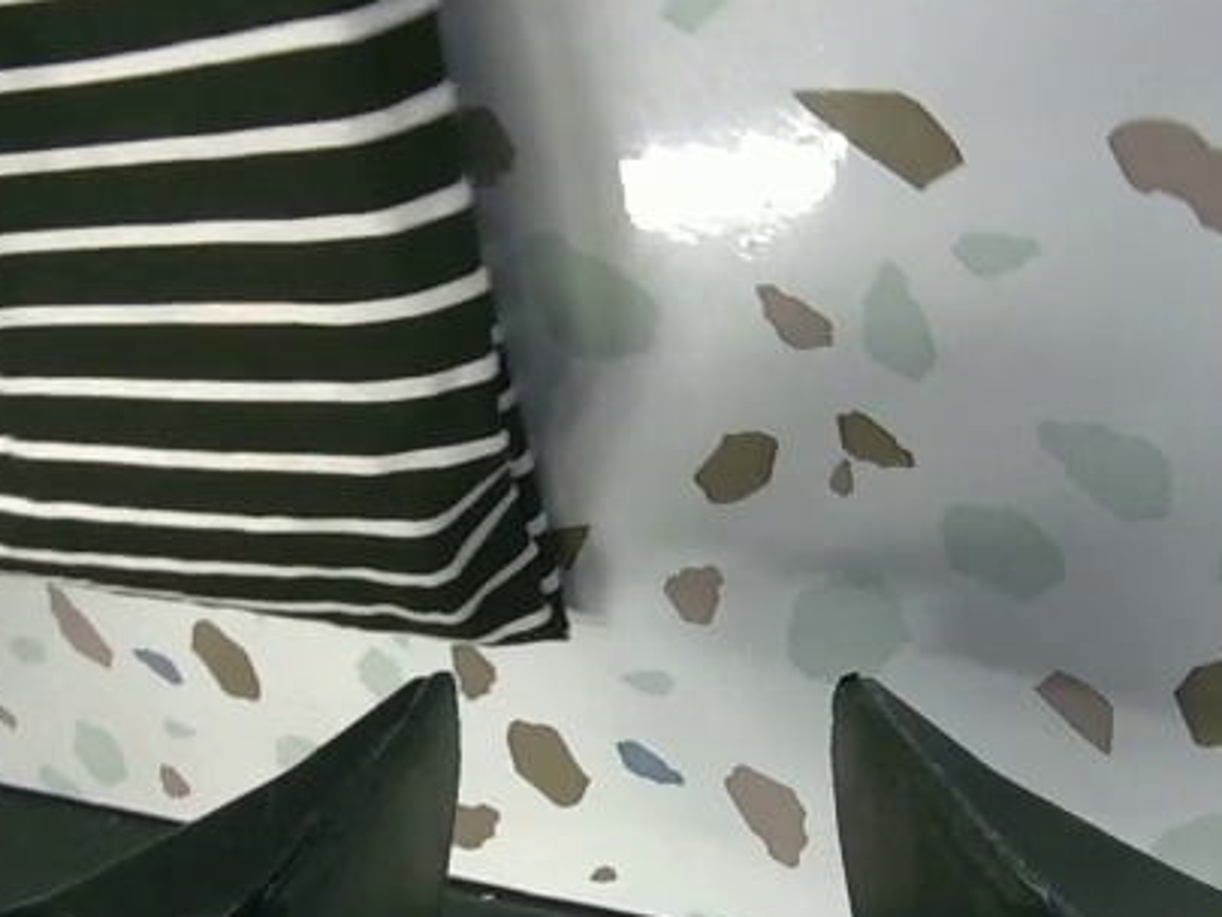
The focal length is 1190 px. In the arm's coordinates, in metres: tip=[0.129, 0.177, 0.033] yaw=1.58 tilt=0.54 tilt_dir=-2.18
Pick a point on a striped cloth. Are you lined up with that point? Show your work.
Striped cloth: at (76, 260)
Where the gripper would land: (725, 600)
Gap right in the picture ≈ -0.086 m
Gap up in the picture ≈ 0.045 m
Picture right, in the arm's axes = (cos(yaw), sin(yaw)) = (cos(1.58), sin(1.58)) = (-0.009, 1.000)
Picture up, in the arm's axes = (-sin(yaw), cos(yaw)) = (-1.000, -0.009)
Move = gap right · picture right + gap up · picture up = -0.086 · (-0.009, 1.000) + 0.045 · (-1.000, -0.009) = (-0.044, -0.086) m
Target = tip + move = (0.129, 0.177) + (-0.044, -0.086) = (0.085, 0.091) m
Distance to move = √((-0.044)² + (-0.086)²) = 0.097 m
Lined up (within 0.02 m)? 0.097 ≥ 0.02, so no
